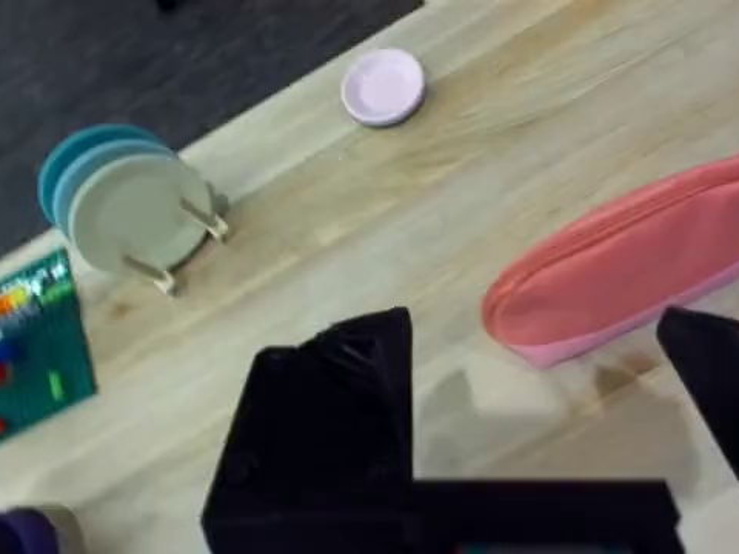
Q: How far off is the bag at (644, 253) from whoever took this picture? I need it in millimeters. Leave out the unit.
A: 361
Q: Let me know the depth of the green board at (70, 351). I need it in millimeters. Leave out the unit.
A: 546
Q: Measure how far pixel (130, 468) and the bag at (644, 253) are from each other. I need it in millimeters. Leave out the unit.
A: 448
